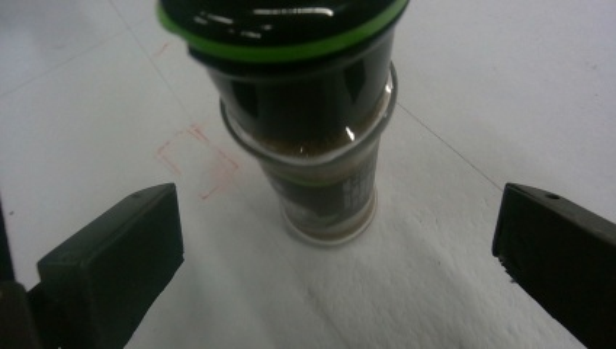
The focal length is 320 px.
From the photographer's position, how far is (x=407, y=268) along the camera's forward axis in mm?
128

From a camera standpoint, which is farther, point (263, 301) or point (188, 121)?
point (188, 121)

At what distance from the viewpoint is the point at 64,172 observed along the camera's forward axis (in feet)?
0.57

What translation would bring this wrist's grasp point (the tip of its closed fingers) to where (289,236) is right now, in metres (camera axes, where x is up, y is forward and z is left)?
(-0.021, 0.028, 0.017)

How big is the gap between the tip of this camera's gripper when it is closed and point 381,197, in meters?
0.04

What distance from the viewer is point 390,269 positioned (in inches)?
5.06

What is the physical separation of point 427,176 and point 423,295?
5.2cm

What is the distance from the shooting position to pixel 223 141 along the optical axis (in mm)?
169

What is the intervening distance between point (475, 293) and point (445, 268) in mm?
14

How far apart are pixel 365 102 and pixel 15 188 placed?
8.08 inches

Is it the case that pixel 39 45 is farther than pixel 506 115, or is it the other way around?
pixel 39 45

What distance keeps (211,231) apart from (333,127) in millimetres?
104

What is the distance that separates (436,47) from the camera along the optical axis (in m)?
0.18

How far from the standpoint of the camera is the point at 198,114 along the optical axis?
17.9cm

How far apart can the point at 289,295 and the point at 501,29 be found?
0.18m

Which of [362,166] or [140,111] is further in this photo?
[140,111]

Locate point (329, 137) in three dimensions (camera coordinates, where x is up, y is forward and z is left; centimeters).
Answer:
(0.7, 6.4, -0.4)

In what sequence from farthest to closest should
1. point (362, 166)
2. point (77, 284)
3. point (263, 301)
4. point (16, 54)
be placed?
point (16, 54), point (263, 301), point (362, 166), point (77, 284)

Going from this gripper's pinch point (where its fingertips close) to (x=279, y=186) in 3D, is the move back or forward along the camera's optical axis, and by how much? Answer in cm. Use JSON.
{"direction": "back", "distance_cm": 2.2}

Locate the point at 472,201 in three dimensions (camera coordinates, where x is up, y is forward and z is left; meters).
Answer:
(-0.012, 0.137, -0.072)

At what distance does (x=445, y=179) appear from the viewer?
143 mm

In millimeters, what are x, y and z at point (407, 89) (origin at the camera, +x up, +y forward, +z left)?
(45, 169, -54)

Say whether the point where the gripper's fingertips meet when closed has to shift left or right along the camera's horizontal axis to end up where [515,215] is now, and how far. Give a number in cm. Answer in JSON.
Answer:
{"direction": "right", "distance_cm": 4.6}

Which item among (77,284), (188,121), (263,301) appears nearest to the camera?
(77,284)

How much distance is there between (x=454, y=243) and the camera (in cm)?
13.0

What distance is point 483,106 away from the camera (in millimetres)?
158

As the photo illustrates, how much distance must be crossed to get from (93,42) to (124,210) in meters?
0.21
